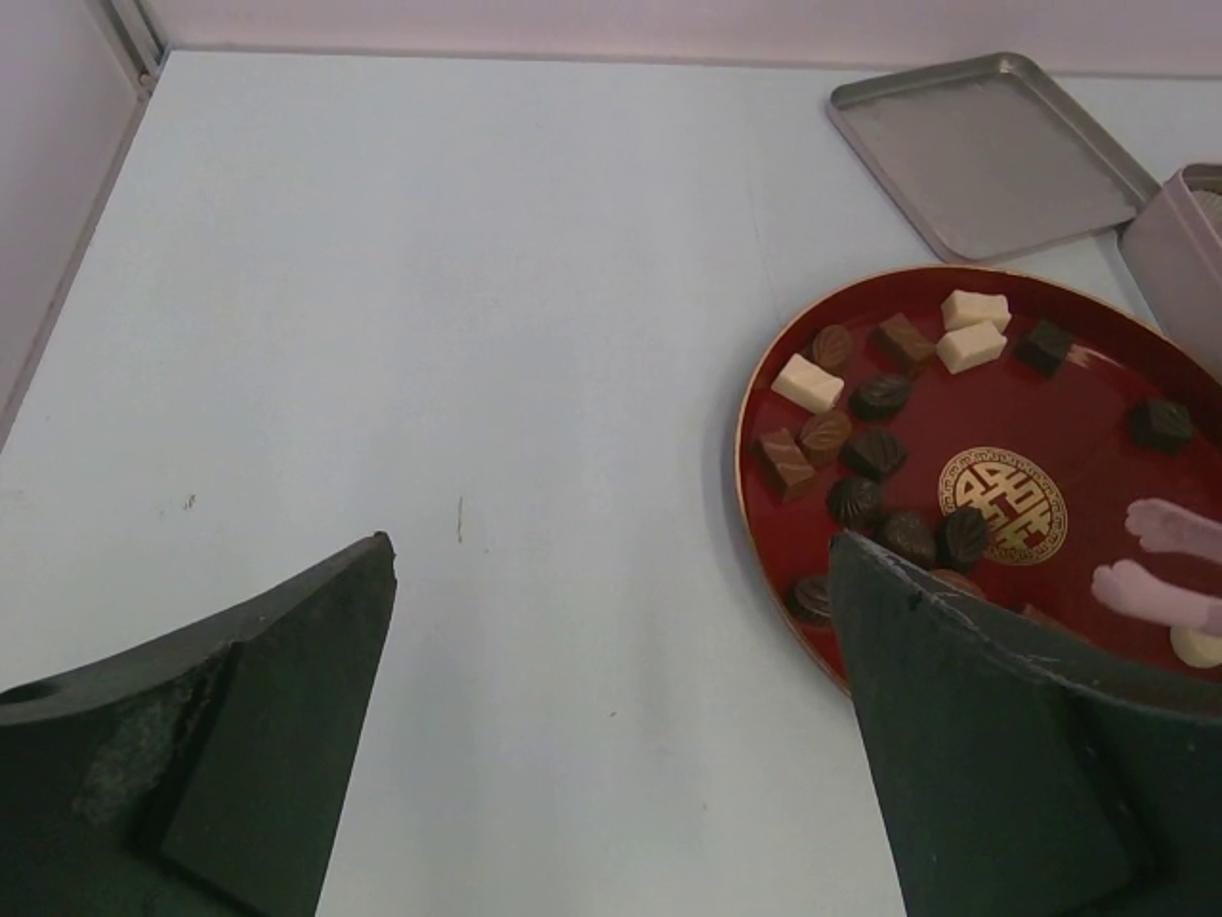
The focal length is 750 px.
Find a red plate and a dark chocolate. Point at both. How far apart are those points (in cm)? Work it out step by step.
Red plate: pixel (1089, 459), depth ≈ 41.9 cm
Dark chocolate: pixel (879, 398), depth ≈ 41.6 cm
Offset across the image ≈ 12.6 cm
Depth offset = 41.9 - 41.6 = 0.3 cm
Straight-line distance = sqrt(offset across the image^2 + depth offset^2) = sqrt(12.6^2 + 0.3^2) = 12.6 cm
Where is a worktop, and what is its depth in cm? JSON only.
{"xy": [478, 287], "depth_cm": 46.2}
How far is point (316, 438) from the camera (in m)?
0.404
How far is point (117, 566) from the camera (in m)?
0.364
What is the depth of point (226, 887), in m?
0.087
